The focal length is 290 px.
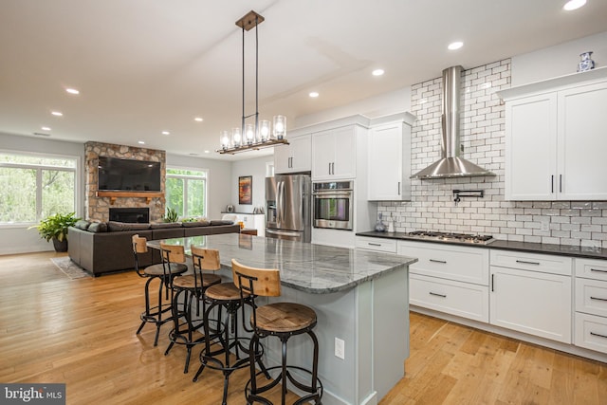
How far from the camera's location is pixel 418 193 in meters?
3.95

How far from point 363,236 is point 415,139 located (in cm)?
148

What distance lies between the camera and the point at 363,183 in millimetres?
4074

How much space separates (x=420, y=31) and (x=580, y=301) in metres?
2.67

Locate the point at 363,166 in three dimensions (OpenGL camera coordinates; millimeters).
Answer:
(831, 497, -4070)

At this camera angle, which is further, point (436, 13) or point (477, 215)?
point (477, 215)

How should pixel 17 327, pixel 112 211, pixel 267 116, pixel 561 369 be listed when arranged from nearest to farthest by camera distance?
pixel 561 369
pixel 17 327
pixel 267 116
pixel 112 211

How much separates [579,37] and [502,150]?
1177 millimetres

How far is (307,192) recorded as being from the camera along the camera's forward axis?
4.45m

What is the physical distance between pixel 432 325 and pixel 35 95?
6.10 m

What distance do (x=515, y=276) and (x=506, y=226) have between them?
75cm

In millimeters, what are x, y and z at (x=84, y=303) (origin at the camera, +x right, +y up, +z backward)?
(-2757, -1268, -3719)

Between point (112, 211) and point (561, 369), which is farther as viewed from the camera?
point (112, 211)

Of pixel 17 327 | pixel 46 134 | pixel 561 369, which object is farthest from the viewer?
pixel 46 134

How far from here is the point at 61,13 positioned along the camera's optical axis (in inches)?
96.1

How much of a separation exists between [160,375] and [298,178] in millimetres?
2954

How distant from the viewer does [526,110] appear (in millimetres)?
2869

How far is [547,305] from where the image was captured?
2568 millimetres

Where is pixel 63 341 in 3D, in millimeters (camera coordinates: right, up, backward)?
(-2209, -1281, -2709)

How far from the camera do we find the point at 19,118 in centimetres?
548

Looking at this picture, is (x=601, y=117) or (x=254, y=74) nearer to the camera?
(x=601, y=117)

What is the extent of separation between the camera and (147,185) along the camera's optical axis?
869 centimetres

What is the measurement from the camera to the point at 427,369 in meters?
2.30
